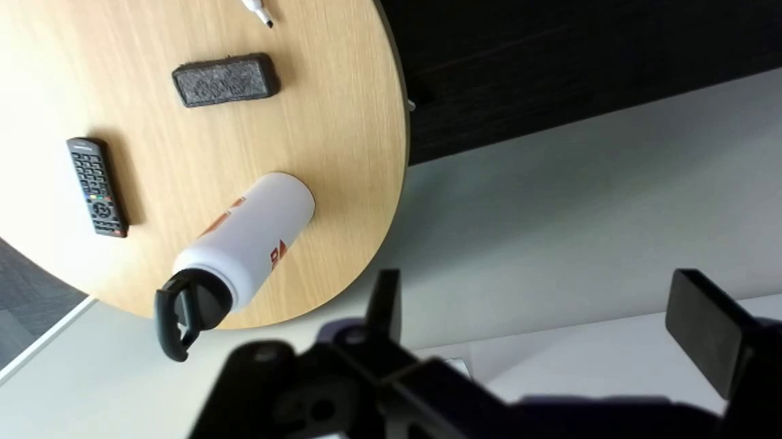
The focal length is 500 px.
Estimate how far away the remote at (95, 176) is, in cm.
77.7
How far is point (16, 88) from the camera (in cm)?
68.7
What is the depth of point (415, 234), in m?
1.034
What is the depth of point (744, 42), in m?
1.164
